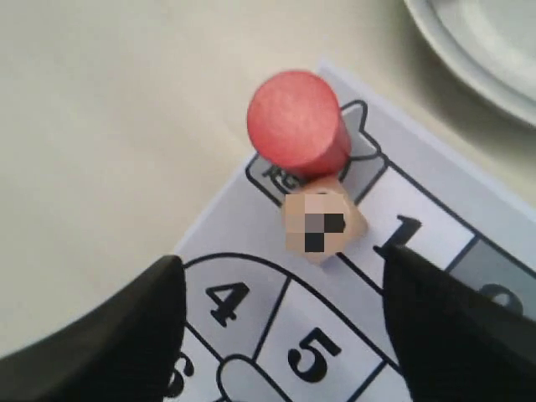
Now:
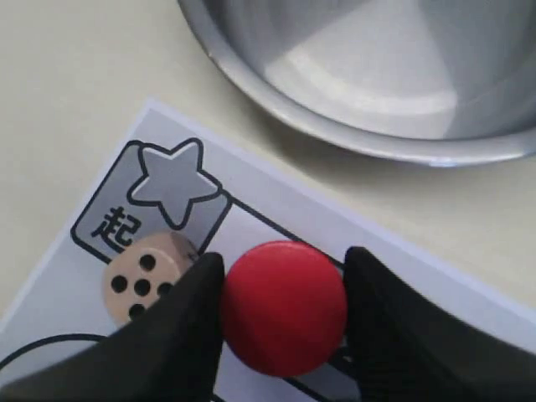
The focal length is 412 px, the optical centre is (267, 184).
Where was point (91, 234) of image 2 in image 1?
[262, 175]
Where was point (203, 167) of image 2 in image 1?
[365, 129]
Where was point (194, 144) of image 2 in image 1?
[359, 106]
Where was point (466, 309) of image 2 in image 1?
out of view
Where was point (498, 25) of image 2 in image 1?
out of view
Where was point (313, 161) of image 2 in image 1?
[474, 135]
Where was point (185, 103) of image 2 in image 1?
[355, 68]
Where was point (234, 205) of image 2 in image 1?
[389, 168]
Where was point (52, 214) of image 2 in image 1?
[231, 154]
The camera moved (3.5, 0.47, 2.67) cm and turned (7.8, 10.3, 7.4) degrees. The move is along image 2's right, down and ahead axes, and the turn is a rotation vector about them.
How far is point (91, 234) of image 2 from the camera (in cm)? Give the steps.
Match in image 1: (262, 175)
Lens distortion: small
Corrected for the turn = (262, 175) rotated by (-7.8, -10.3, -7.4) degrees = (189, 237)
Disparity in x = 189 - 91 = 98 px
Pixels from centre = 189 - 267 = -78 px
Depth = (focal length · move right - pixels from centre · move ahead) / disparity = (412 · 3.5 - (-78) · 2.67) / 98 = (1442 - (-208.26)) / 98 = 1650.26 / 98 = 16.8 cm
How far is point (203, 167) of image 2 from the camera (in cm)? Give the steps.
Match in image 1: (365, 129)
Lens distortion: small
Corrected for the turn = (365, 129) rotated by (-7.8, -10.3, -7.4) degrees = (285, 179)
Disparity in x = 285 - 203 = 82 px
Pixels from centre = 285 - 267 = 18 px
Depth = (focal length · move right - pixels from centre · move ahead) / disparity = (412 · 3.5 - 18 · 2.67) / 82 = (1442 - 48.06) / 82 = 1393.94 / 82 = 17.0 cm
